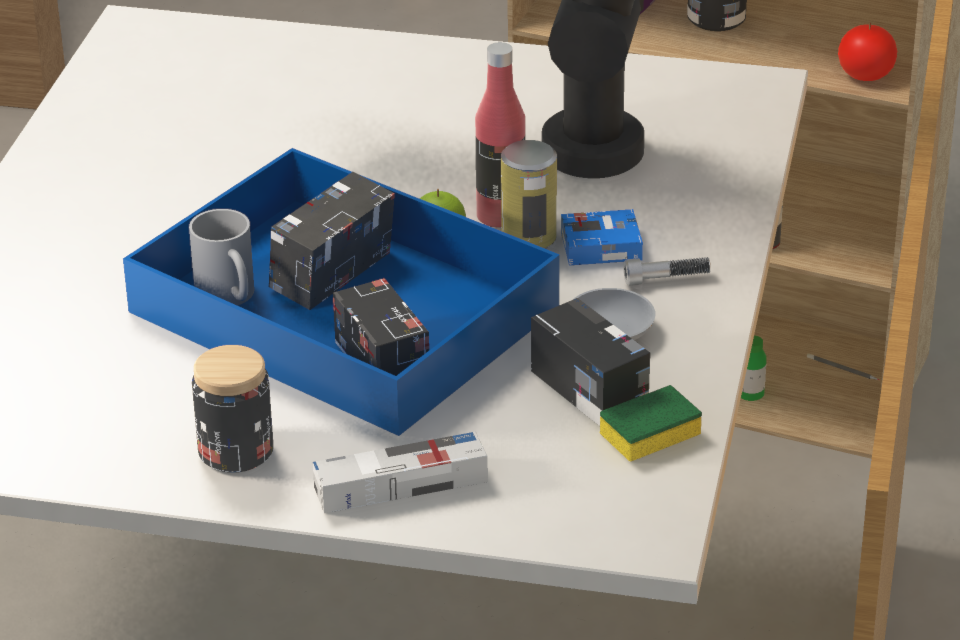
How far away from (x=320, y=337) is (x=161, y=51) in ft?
2.36

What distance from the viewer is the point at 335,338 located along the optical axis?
298.5cm

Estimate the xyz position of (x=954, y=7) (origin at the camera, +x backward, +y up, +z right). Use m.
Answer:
(-3.868, 0.460, 0.698)

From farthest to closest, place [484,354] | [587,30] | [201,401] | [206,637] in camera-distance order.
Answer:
[206,637] → [587,30] → [484,354] → [201,401]

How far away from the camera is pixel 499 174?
3.14 metres

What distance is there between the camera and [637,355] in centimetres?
284.0

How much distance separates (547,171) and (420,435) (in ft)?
1.33

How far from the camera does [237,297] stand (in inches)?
118.93

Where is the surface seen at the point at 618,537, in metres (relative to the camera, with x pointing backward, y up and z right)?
(-2.707, -0.224, 0.143)

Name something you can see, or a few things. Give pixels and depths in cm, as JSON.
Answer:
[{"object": "can", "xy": [529, 192], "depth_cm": 308.9}, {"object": "jar", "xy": [232, 408], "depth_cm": 274.6}]

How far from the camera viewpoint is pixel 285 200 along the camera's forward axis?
10.559 ft

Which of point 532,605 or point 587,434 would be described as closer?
point 587,434

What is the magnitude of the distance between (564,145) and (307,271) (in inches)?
17.07

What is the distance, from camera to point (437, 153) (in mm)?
3330

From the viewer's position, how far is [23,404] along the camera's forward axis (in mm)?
2905

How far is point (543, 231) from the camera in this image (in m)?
3.13

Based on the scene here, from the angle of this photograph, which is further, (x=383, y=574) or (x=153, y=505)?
(x=383, y=574)

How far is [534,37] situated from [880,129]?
602 millimetres
